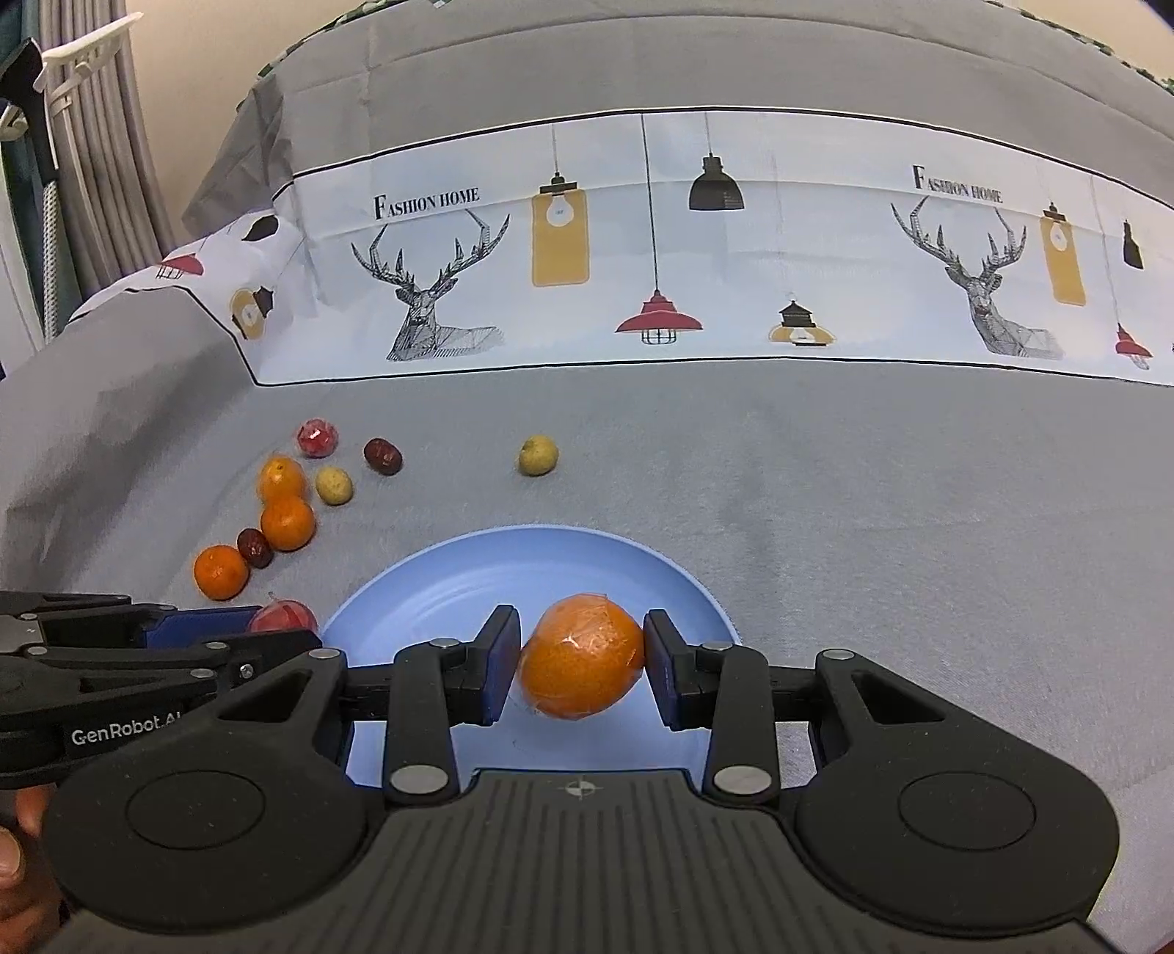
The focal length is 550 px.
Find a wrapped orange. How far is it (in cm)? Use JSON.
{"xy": [583, 663], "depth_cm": 13.3}
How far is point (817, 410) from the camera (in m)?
0.38
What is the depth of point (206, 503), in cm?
37.3
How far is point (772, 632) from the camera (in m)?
0.24
